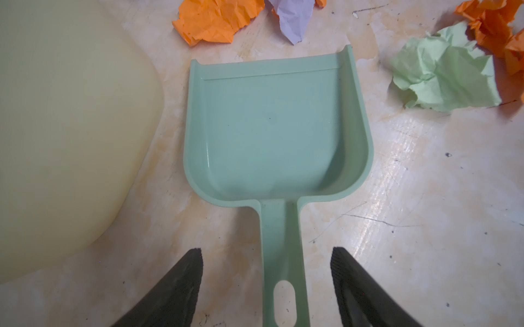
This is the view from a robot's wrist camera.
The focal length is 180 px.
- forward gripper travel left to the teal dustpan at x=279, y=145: 3.4 inches
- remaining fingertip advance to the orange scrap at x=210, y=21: 6.2 inches
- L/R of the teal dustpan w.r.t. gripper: Right
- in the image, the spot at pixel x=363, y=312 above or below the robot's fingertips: Below
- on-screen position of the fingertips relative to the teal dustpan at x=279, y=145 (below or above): Below
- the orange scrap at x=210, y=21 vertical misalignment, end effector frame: Up 4.7 inches
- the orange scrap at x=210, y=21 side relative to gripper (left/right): Left
